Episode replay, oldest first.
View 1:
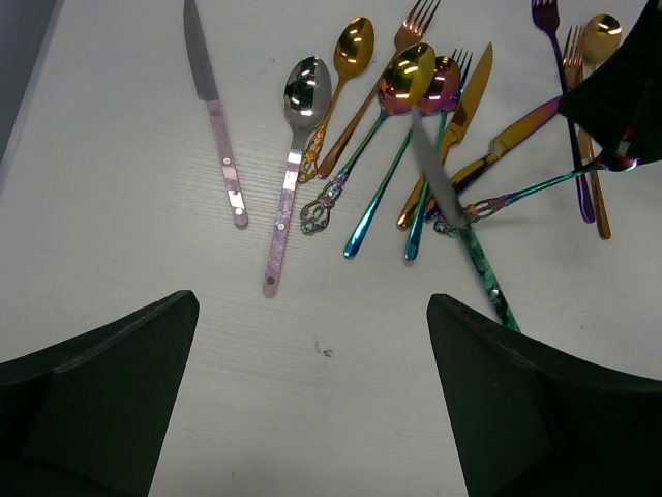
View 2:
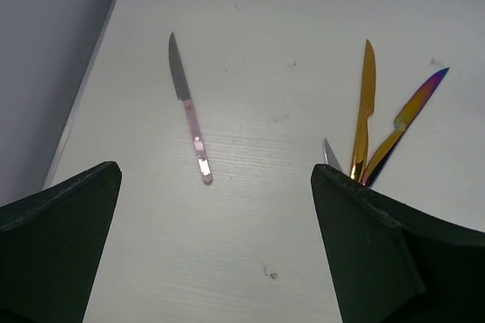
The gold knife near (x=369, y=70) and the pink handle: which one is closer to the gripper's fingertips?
pink handle
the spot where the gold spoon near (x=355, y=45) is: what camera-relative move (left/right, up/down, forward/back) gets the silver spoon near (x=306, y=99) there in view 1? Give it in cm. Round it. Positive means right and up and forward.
+4, +5, +2
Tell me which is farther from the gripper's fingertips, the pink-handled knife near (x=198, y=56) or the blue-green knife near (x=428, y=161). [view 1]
pink-handled knife
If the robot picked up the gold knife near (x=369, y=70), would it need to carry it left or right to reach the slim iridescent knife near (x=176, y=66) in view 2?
left
